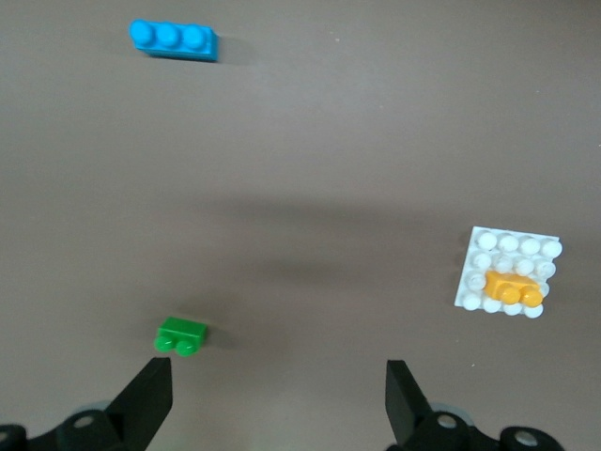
Operator: In this camera frame, is the longer blue block at (167, 39) above or below where the gripper is pointing, i.e. should it move up or down?
Robot: Up
Operator: Can you see if the longer blue block at (167, 39) is left of the fingertips? True or false?
Robot: True
Operator: Give the distance from the end effector fingertips to the green two-stud block at (178, 334). Use mm. Roughly is fine.
Robot: 430 millimeters
Operator: Fingertips to the yellow block at (510, 288): how far in mm? Roughly is fine.
Robot: 445 millimeters
Operator: What's the camera's distance to the longer blue block at (167, 39) in mm? Roughly is fine.
Robot: 431 millimeters
